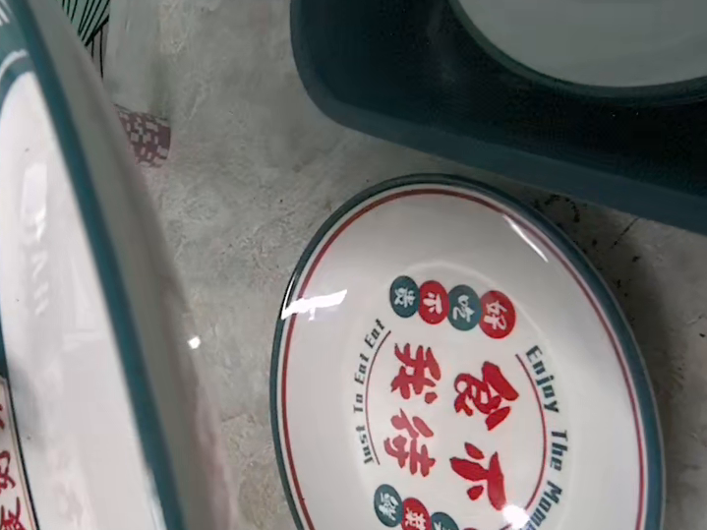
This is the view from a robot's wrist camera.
**What's the camera depth reading for the spot at <239, 20> in cm? Tell me briefly.**
About 43.1cm from the camera.

**Taking depth into account, what's the distance between the spot at <537, 224> and the spot at <497, 367> in cm? Tell me briefly.**
About 6.4cm, straight-line.

**Work out how far the spot at <38, 396> is from the camera's viewpoint. Answer in cm. Tell me briefly.**
17.6cm, roughly.

**From the camera's point of view, is the spot at <537, 224> or the spot at <206, 11> farther away? Answer in a sentence.**
The spot at <206, 11> is deeper.

**Distance of the spot at <477, 448> from the lens in cm? Tell me briefly.**
Roughly 29.3cm.

**Where along the depth axis is the spot at <497, 367>, counting from the camera in cm? Tell me briefly.**
28.8cm or so.

